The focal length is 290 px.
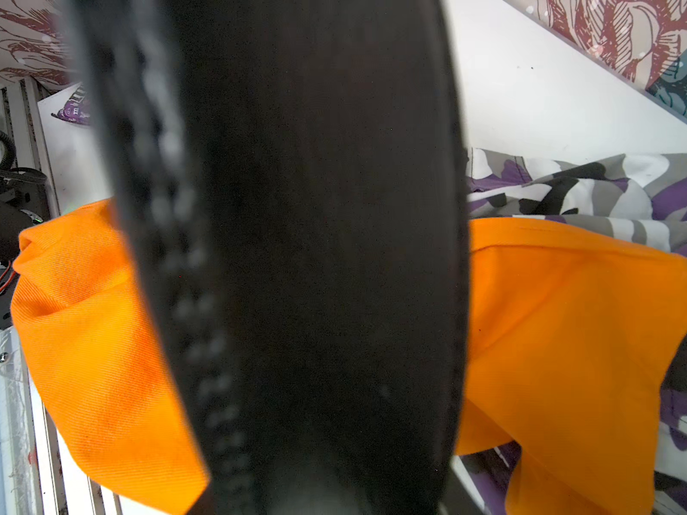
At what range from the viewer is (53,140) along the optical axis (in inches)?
16.23

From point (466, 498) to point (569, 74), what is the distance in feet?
1.689

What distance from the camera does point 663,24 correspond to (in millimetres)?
364

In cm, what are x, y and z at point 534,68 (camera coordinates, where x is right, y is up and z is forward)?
(26.3, 24.3, 40.3)

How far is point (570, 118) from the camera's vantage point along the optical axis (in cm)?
36.9

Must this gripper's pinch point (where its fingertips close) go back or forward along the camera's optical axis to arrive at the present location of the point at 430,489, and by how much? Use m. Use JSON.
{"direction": "back", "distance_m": 0.032}

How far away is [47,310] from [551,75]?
0.586 metres

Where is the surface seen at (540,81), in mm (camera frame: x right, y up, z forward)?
(264, 221, 394)

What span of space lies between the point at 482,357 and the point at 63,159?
565 millimetres

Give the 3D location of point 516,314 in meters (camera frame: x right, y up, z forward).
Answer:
(0.125, -0.038, 0.213)

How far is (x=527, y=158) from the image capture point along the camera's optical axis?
34.2cm

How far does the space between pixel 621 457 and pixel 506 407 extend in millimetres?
65

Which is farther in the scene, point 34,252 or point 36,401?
point 36,401

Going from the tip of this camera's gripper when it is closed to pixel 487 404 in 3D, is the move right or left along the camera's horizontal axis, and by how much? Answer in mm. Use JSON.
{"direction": "right", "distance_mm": 93}

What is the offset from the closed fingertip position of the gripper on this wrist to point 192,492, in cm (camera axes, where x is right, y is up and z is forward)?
(-8.7, -8.0, 7.3)

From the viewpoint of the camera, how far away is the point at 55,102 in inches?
17.27

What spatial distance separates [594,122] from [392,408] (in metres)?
0.465

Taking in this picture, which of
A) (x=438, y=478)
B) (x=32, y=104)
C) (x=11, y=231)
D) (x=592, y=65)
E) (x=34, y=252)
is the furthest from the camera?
(x=32, y=104)

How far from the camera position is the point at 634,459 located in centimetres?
17.5

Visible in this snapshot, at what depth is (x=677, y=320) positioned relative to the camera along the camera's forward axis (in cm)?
19.9

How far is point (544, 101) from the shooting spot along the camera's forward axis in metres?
0.380

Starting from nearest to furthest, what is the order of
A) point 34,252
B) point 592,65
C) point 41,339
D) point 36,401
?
point 41,339 → point 34,252 → point 36,401 → point 592,65

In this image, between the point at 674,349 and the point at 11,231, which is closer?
the point at 674,349

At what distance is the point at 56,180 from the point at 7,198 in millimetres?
54

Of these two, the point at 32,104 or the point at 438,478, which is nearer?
the point at 438,478

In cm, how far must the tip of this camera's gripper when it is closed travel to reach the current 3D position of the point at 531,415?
14.7

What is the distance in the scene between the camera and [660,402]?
0.191 meters
